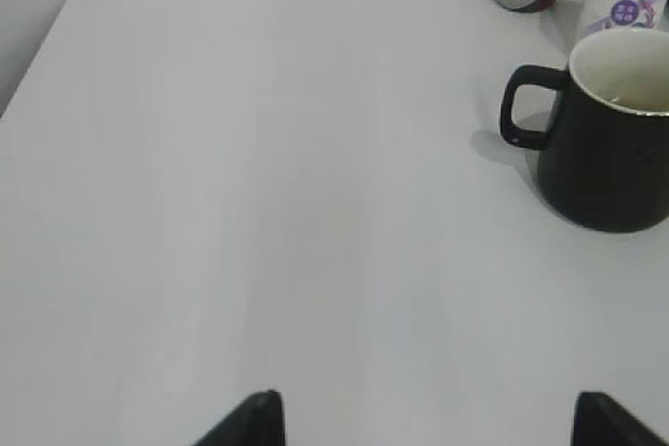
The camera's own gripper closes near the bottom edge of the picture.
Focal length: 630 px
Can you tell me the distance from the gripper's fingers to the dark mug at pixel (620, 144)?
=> 246 millimetres, roughly.
